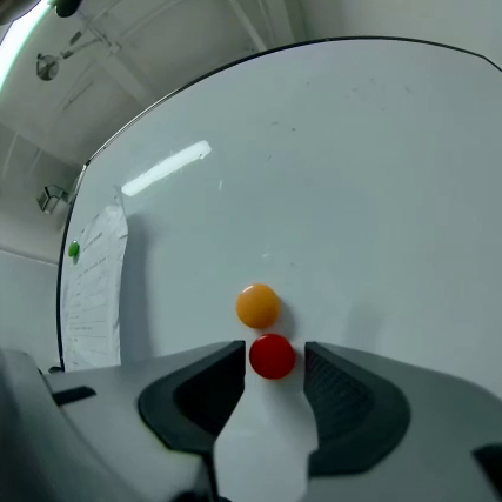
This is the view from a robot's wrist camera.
Q1. gripper aperture needed for the orange magnet located at <256, 305>?
A1. approximately 0.028 m

